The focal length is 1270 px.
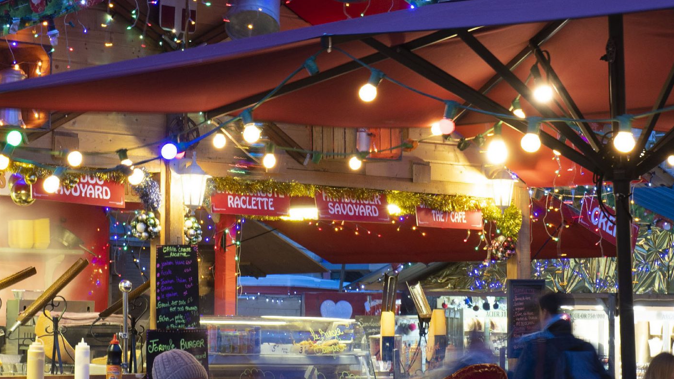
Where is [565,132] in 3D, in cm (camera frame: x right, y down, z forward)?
(116, -29, 658)

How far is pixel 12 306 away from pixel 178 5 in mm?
3029

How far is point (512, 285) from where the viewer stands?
36.7 feet

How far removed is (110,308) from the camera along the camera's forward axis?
35.7 feet

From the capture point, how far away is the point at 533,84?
699cm

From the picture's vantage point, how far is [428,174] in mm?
11993

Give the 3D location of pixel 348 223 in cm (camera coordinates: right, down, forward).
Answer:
(13, 39, 1463)

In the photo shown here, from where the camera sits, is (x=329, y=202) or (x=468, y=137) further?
(x=329, y=202)

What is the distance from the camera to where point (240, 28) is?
393 inches

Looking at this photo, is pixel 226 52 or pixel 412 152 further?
pixel 412 152

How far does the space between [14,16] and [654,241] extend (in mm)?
12314

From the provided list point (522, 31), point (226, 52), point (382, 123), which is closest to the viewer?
point (226, 52)

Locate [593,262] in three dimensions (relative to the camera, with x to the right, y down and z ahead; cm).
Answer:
(374, 107, 1881)

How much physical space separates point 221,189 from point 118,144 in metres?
0.94

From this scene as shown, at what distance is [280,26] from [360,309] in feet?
32.0

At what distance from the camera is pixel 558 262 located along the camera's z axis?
19.0 metres

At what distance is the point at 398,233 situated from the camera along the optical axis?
592 inches

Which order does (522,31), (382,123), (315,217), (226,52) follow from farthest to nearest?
1. (315,217)
2. (382,123)
3. (522,31)
4. (226,52)

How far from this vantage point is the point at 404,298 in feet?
70.1

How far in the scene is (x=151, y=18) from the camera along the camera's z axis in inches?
395

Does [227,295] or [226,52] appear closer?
[226,52]

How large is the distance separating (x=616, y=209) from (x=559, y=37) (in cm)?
98

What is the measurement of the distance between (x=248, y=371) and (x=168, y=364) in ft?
12.8
